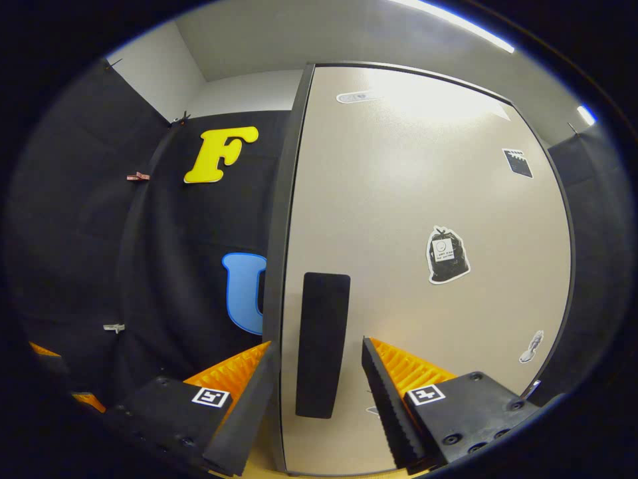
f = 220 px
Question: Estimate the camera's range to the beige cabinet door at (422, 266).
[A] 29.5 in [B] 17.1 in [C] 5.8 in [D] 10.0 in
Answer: C

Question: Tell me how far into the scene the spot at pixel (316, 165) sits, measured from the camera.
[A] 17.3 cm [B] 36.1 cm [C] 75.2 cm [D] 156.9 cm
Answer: A

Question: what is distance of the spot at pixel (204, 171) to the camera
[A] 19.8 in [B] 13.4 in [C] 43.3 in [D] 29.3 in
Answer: D

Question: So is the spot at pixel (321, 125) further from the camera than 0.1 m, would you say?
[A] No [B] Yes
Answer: B

